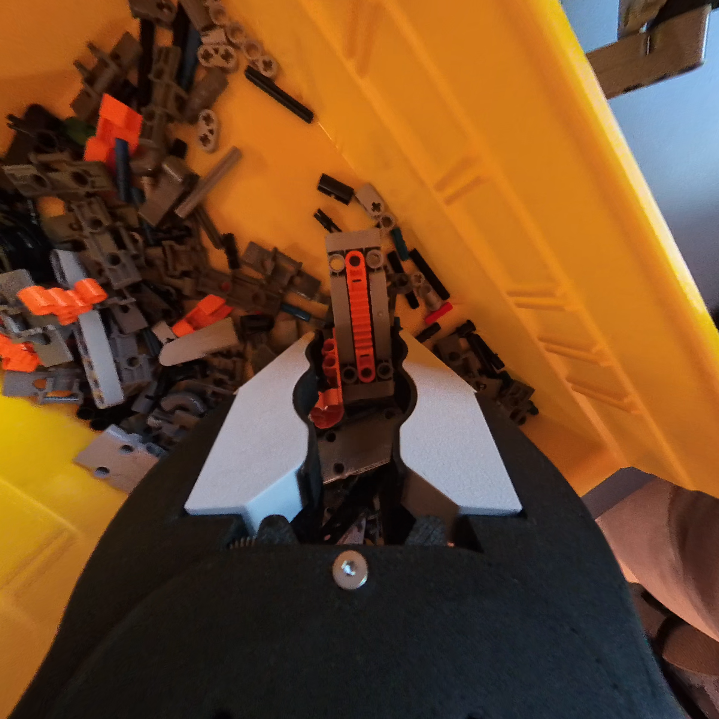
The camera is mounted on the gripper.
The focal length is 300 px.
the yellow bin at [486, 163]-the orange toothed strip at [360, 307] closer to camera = yellow bin
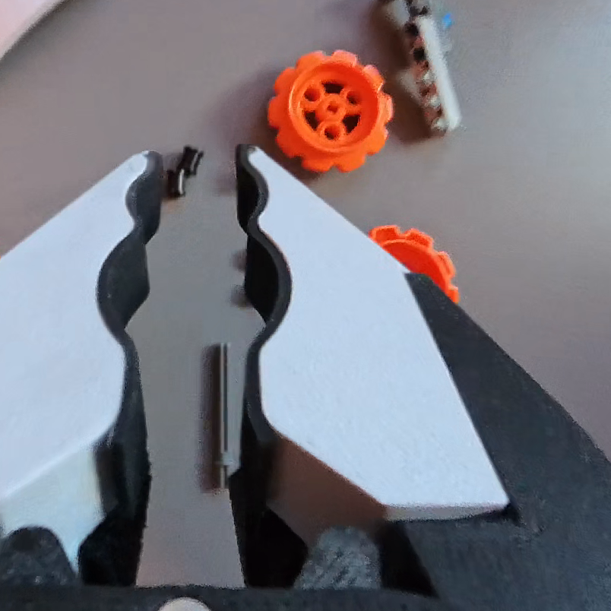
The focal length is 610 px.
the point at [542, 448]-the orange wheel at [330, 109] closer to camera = point at [542, 448]
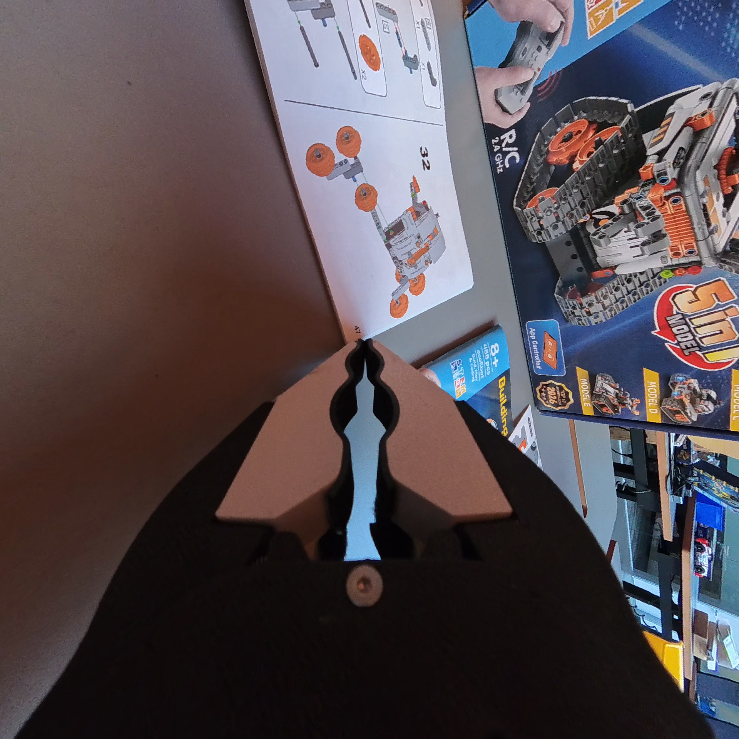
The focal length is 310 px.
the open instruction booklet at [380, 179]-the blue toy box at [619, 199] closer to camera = open instruction booklet
